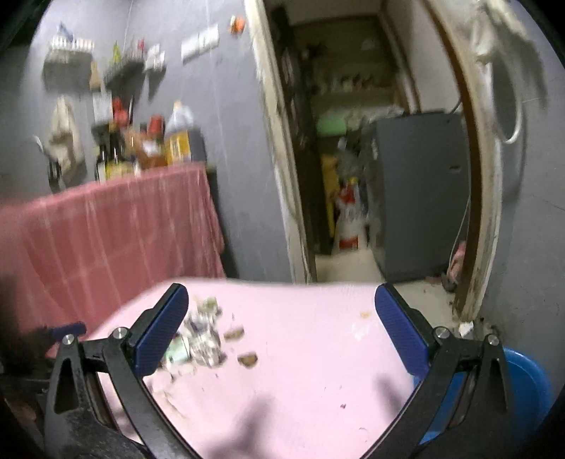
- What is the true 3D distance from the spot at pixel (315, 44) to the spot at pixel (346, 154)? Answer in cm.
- Straight line: 116.3 centimetres.
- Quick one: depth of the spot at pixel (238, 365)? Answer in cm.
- I'd estimate 20.0 centimetres.
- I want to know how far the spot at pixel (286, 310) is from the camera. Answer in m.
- About 0.291 metres.
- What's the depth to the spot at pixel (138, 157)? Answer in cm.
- Around 58.7 centimetres.
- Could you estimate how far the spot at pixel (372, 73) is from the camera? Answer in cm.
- Looks like 143.2 centimetres.
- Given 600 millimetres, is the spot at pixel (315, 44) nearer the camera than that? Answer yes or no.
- no
